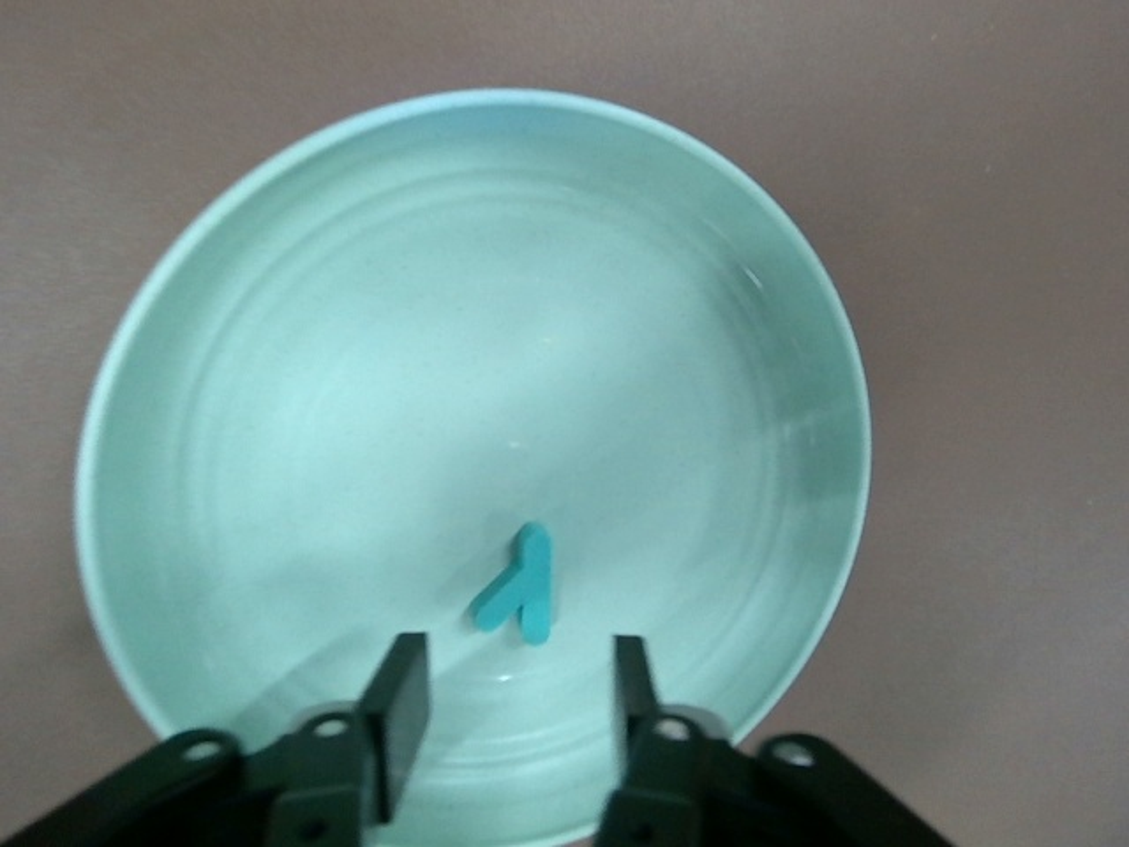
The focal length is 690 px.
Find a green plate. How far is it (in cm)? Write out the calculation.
Pixel: (318, 318)
Opposite edges: (142, 287), (817, 642)
Span in the image = √((817 − 142)² + (642 − 287)²) = 763 px
Actual span ≈ 19.9 cm
Distance from the camera = focal length × actual span ÷ span in the image = 690 × 19.9 ÷ 763 = 18.0 cm
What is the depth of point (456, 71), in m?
0.170
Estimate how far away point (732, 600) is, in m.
0.216
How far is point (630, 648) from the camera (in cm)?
14.8
